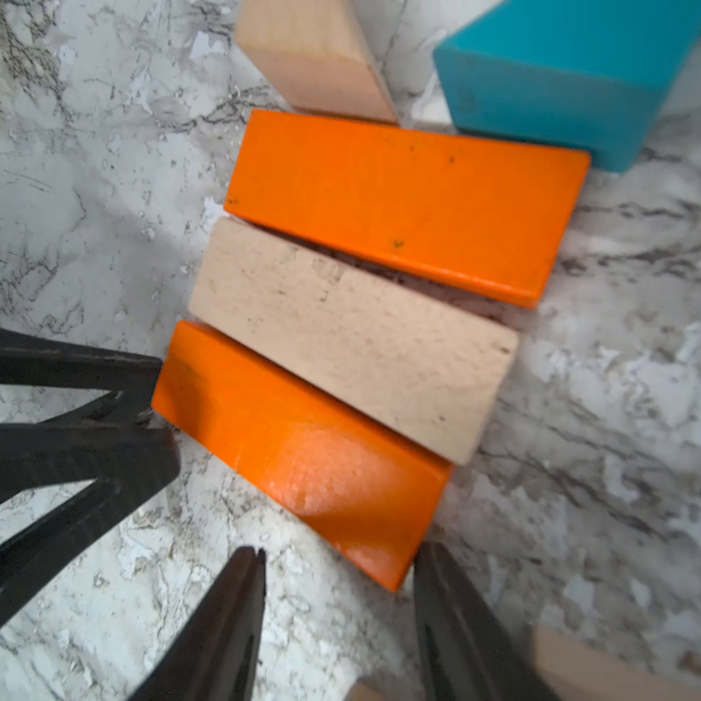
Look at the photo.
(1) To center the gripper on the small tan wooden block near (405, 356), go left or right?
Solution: Right
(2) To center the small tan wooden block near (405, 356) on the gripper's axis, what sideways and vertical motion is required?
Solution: Right by 17 mm; up by 48 mm
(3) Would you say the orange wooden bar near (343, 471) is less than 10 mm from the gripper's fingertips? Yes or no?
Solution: No
